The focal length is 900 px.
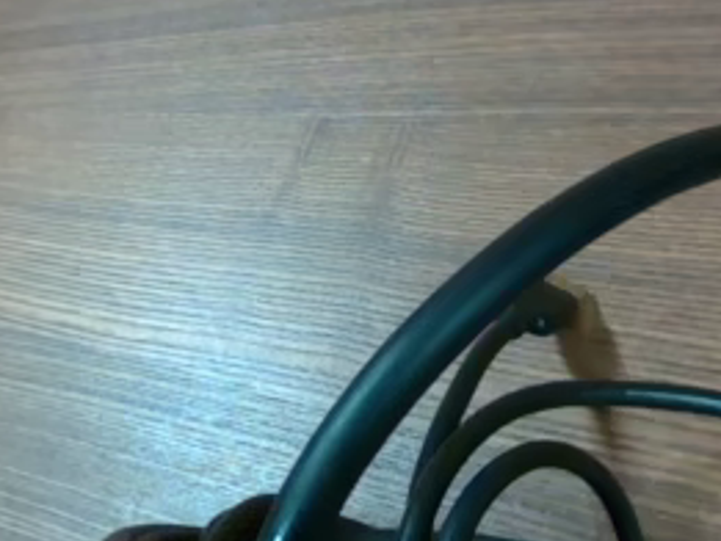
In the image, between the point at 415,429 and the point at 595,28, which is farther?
the point at 595,28

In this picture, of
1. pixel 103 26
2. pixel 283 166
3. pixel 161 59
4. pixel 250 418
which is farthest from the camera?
pixel 103 26

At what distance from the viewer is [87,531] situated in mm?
271

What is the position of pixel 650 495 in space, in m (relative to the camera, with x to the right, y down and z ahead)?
(0.069, 0.054, 0.221)

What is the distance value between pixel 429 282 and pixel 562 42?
0.092 meters

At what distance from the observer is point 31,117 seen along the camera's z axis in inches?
15.31

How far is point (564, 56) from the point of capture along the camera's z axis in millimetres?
297

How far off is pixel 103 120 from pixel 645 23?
0.680ft

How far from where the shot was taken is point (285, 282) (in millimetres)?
292

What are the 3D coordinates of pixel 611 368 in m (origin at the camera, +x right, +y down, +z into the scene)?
(0.064, 0.026, 0.241)

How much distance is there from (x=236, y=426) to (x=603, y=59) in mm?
160

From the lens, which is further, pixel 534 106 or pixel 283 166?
pixel 283 166

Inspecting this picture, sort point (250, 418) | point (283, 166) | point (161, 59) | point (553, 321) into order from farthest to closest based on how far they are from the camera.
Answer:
point (161, 59)
point (283, 166)
point (250, 418)
point (553, 321)

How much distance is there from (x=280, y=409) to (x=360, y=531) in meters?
0.060

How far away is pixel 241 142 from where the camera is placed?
0.331m

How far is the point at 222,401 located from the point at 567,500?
108 mm

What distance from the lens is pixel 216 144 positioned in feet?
1.101

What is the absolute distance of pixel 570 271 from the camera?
0.850ft

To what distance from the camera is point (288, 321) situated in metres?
0.284

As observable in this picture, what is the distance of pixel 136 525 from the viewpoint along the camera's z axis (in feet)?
0.804

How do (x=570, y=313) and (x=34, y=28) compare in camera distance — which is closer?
(x=570, y=313)

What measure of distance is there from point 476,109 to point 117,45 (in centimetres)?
17.6

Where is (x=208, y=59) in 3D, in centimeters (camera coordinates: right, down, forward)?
(-6.2, -8.4, 36.2)
